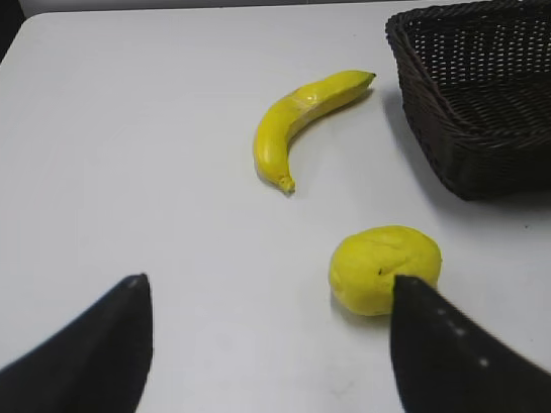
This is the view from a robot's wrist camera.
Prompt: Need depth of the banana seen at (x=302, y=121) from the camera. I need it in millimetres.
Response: In this image, the depth of the banana seen at (x=302, y=121) is roughly 505 mm.

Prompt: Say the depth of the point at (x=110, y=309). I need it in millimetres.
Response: From the viewpoint of this photo, the point at (x=110, y=309) is 98 mm away.

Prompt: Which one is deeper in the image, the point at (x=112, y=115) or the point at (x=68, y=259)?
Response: Between the point at (x=68, y=259) and the point at (x=112, y=115), the one lying at greater depth is the point at (x=112, y=115).

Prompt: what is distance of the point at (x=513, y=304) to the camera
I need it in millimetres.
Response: The camera is separated from the point at (x=513, y=304) by 386 mm.

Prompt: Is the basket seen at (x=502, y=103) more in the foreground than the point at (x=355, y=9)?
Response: yep

